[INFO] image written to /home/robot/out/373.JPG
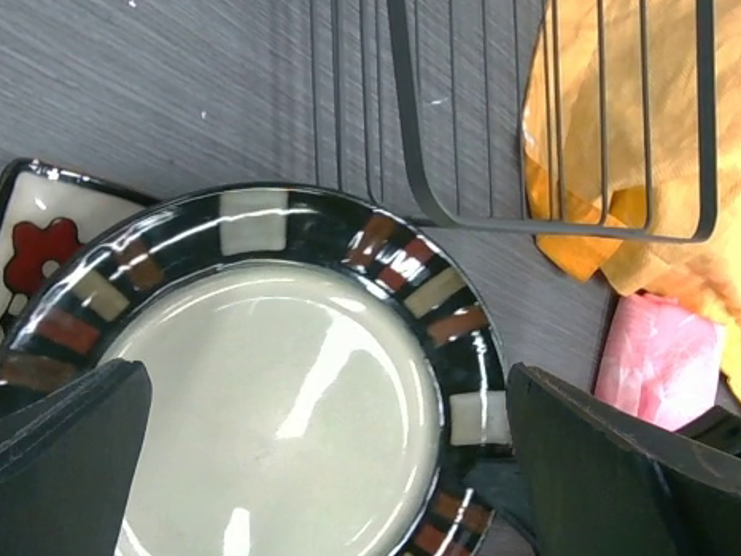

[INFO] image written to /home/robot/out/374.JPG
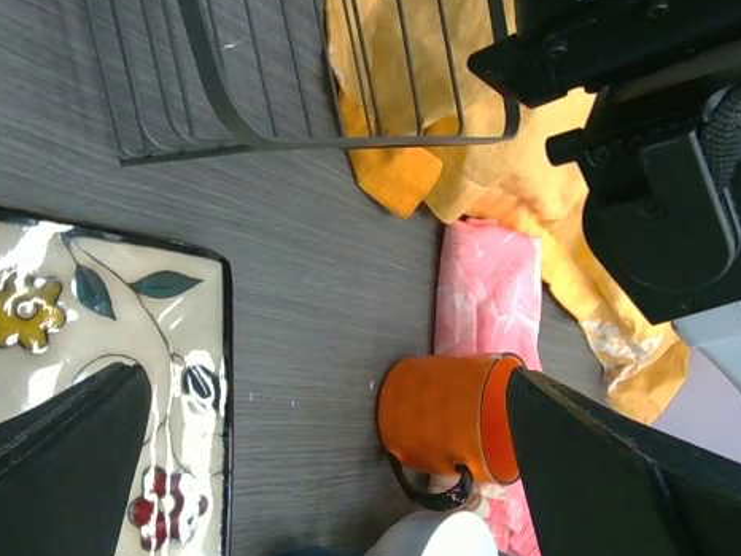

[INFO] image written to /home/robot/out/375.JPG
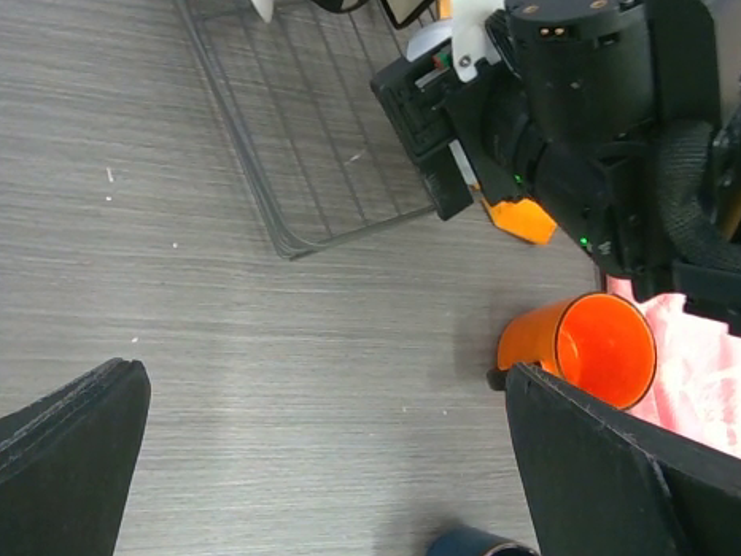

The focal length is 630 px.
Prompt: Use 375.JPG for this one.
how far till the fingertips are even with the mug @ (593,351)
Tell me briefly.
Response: Close to 20.4 centimetres.

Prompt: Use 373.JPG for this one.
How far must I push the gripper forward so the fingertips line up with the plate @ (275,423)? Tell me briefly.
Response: That'd be 5.0 centimetres.

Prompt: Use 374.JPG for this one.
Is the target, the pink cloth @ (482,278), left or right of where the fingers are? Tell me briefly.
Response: Right, I think.

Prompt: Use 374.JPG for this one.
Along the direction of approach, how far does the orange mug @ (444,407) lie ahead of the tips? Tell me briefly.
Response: It's 12.9 centimetres.

